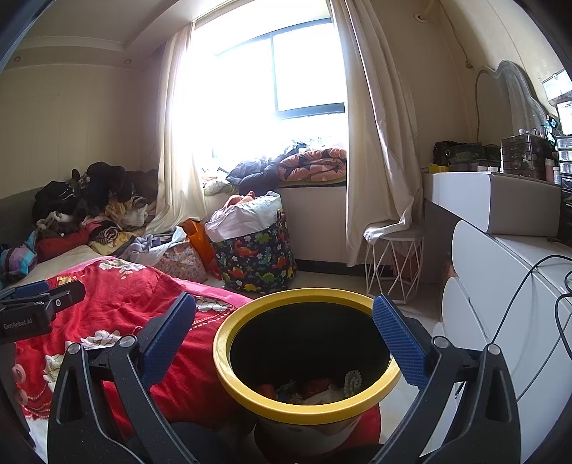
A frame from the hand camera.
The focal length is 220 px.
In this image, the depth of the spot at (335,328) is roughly 37.7 cm.
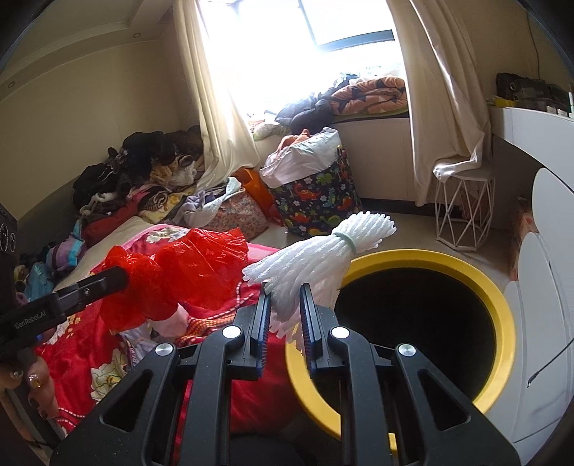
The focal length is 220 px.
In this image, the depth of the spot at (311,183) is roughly 111.8 cm.
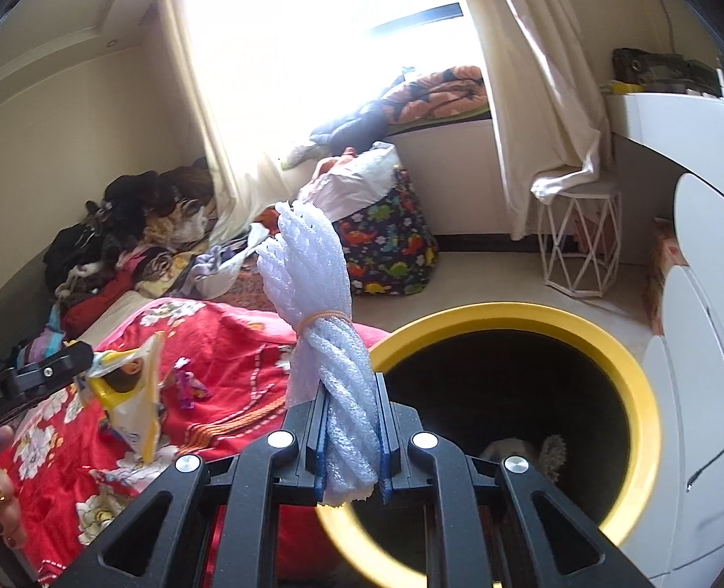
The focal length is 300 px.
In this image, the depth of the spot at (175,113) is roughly 182.6 cm.
